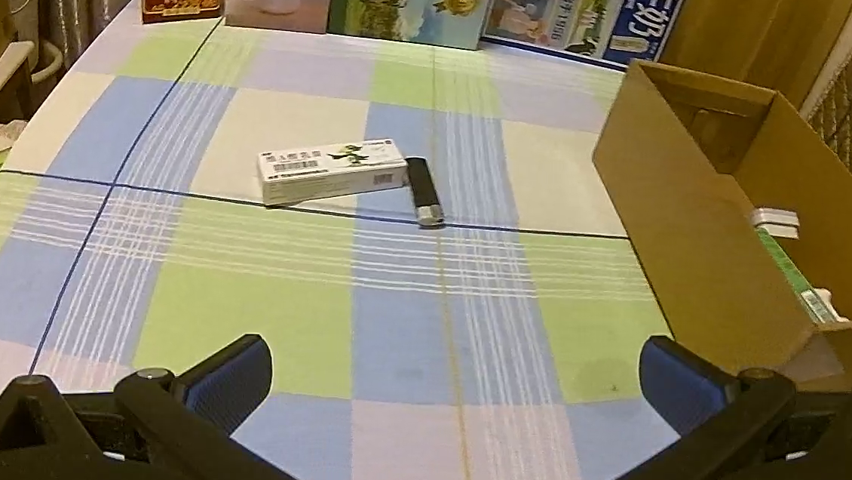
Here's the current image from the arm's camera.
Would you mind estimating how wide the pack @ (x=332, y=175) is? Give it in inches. 1.8 in.
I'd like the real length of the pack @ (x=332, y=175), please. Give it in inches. 5.0 in.
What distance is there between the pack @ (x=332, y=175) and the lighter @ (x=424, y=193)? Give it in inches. 3.3 in.
